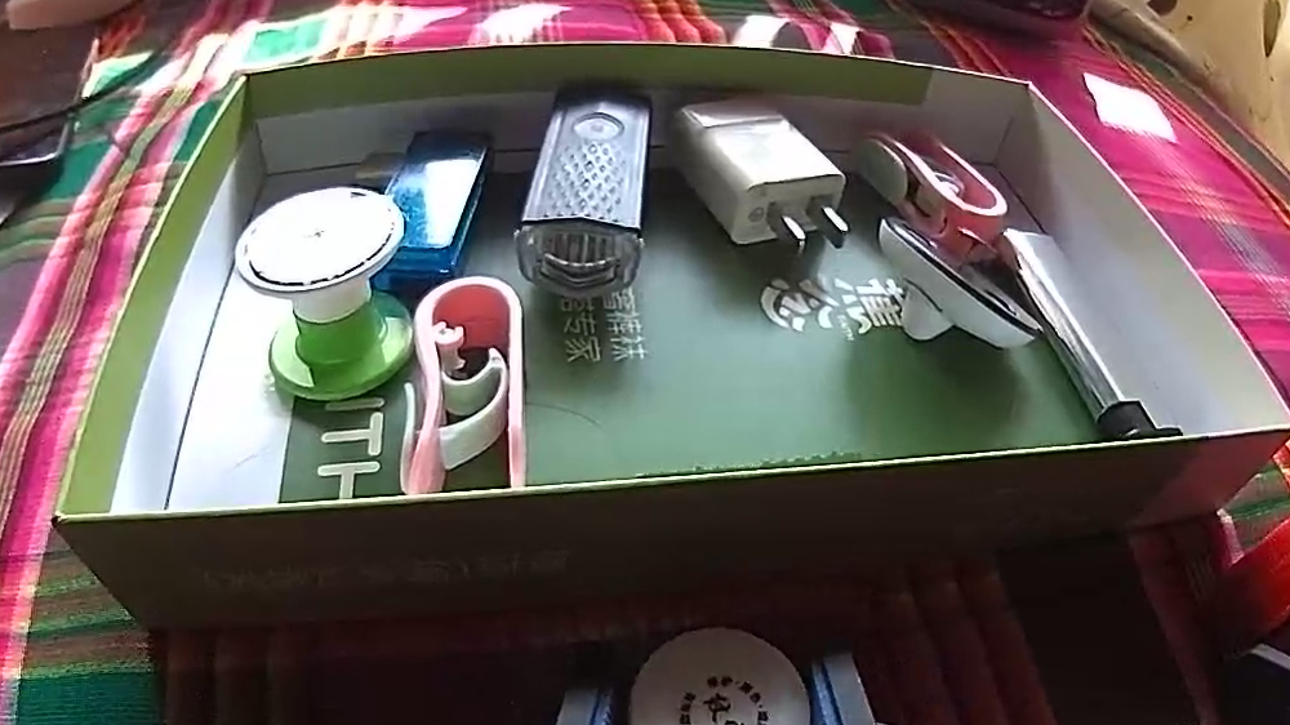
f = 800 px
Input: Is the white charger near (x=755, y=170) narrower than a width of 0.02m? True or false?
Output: false
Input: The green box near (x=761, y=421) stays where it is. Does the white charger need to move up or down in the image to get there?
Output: down
